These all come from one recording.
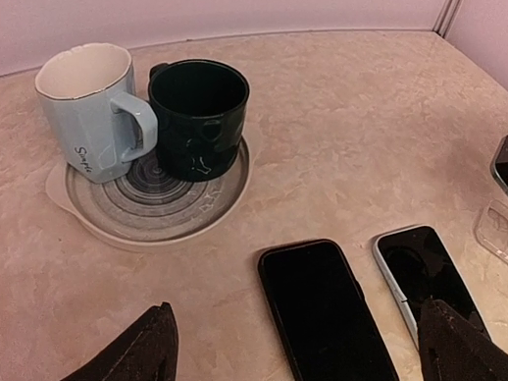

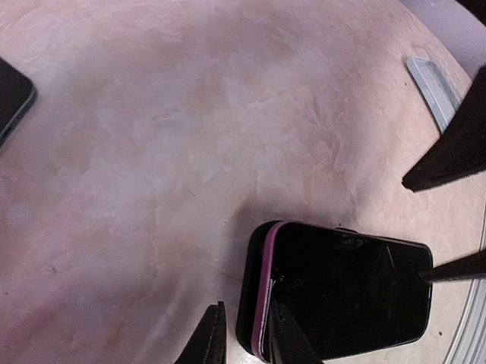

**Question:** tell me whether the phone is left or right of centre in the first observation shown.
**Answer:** Right.

